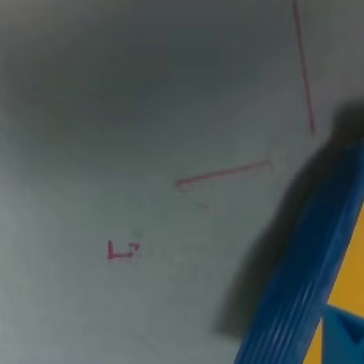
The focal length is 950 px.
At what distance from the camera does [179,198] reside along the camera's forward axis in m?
0.34

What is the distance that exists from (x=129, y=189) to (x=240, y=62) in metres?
0.06

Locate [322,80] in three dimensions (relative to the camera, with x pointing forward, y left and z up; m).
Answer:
(0.326, -0.046, 0.033)

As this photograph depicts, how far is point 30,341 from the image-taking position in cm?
34.9

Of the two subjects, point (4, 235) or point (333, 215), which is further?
point (4, 235)

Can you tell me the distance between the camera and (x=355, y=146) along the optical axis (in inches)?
12.22

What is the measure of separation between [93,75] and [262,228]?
8.1cm

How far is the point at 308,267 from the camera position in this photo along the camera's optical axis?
0.31 m

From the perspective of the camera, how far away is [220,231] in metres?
0.34

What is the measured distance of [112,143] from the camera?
32.7 centimetres

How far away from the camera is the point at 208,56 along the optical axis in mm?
321

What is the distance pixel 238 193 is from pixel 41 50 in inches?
3.29

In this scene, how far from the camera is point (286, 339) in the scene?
31.4cm

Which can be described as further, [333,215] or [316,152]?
[316,152]

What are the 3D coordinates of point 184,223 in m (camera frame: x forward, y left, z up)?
(0.338, -0.001, -0.015)

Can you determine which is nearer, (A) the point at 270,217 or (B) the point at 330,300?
(B) the point at 330,300

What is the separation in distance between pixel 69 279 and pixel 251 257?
66mm
